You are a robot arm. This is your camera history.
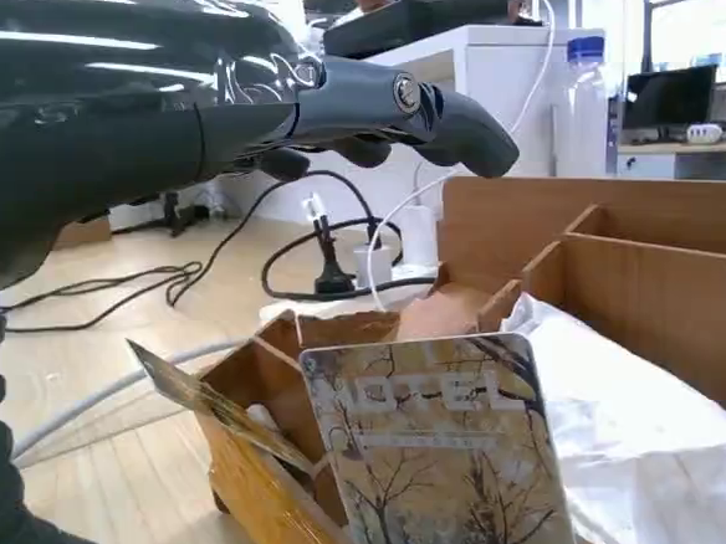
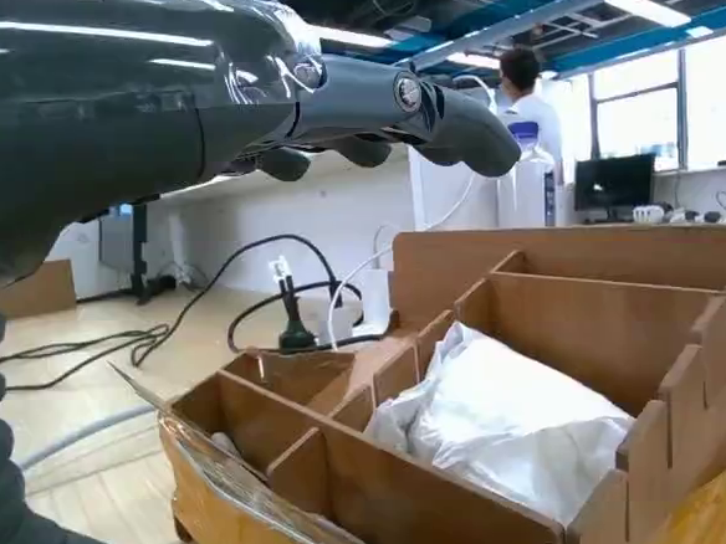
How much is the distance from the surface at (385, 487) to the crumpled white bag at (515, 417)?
4.5 cm.
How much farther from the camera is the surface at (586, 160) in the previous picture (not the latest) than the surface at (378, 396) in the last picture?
27.5 cm.
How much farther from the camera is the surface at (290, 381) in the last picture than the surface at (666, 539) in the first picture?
17.7 cm.
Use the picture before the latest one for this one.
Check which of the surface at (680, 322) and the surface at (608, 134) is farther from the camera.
The surface at (608, 134).
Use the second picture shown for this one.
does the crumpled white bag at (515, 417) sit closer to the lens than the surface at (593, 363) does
Yes.
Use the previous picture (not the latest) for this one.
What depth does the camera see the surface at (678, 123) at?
204.2 cm.
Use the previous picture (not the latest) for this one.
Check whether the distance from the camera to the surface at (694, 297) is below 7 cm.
No.
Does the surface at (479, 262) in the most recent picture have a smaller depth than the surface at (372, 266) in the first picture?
Yes.
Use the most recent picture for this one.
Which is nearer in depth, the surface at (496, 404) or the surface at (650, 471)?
The surface at (650, 471).
